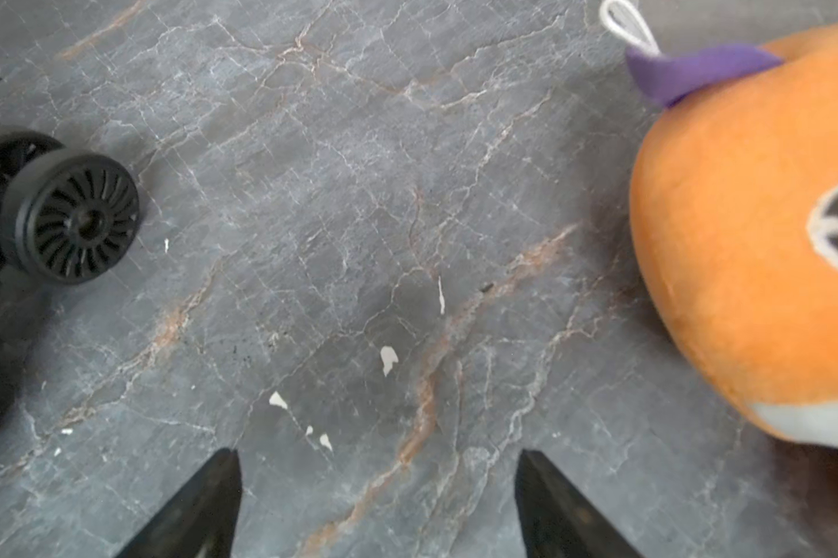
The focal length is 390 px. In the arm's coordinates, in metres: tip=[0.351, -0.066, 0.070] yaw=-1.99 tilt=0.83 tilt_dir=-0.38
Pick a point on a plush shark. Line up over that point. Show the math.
Plush shark: at (807, 234)
Where the gripper would land: (394, 444)
Offset right in the image ≈ 0.103 m
Offset up in the image ≈ 0.051 m
Image right, in the arm's axes = (cos(yaw), sin(yaw)) = (cos(-1.99), sin(-1.99)) = (-0.407, -0.913)
Image up, in the arm's axes = (-sin(yaw), cos(yaw)) = (0.913, -0.407)
Move = offset right × image right + offset up × image up = 0.103 × (-0.407, -0.913) + 0.051 × (0.913, -0.407) = (0.005, -0.115) m
New position = tip + move = (0.351, -0.066) + (0.005, -0.115) = (0.356, -0.181) m
Distance to move = √(0.005² + (-0.115)²) = 0.115 m
Lined up before the move (within 0.02 m)? 0.115 ≥ 0.02, so no
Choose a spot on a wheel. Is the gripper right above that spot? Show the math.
Wheel: at (71, 216)
Where the gripper would land: (394, 444)
Offset right in the image ≈ -0.123 m
Offset up in the image ≈ 0.074 m
Image right, in the arm's axes = (cos(yaw), sin(yaw)) = (cos(-1.99), sin(-1.99)) = (-0.407, -0.913)
Image up, in the arm's axes = (-sin(yaw), cos(yaw)) = (0.913, -0.407)
Move = offset right × image right + offset up × image up = -0.123 × (-0.407, -0.913) + 0.074 × (0.913, -0.407) = (0.118, 0.082) m
New position = tip + move = (0.351, -0.066) + (0.118, 0.082) = (0.469, 0.016) m
Distance to move = √(0.118² + 0.082²) = 0.144 m
Lined up (within 0.02 m)? 0.144 ≥ 0.02, so no
